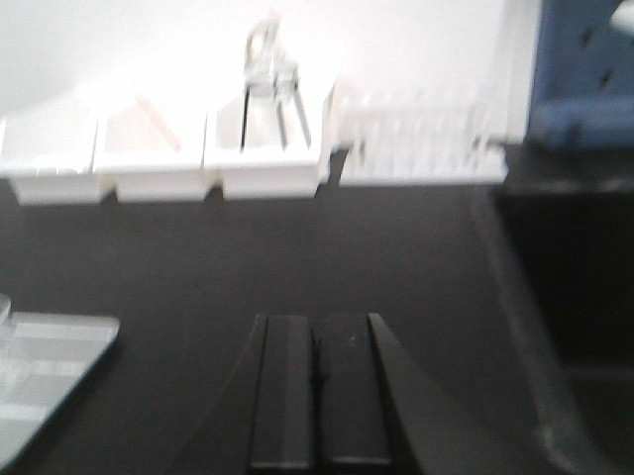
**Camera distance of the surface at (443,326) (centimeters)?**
40.0 cm

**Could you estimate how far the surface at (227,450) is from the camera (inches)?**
2.8 in

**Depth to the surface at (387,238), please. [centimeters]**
54.0 cm

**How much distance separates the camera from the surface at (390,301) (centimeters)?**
43.6 cm

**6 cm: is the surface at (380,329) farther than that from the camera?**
yep

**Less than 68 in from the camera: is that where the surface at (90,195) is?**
yep

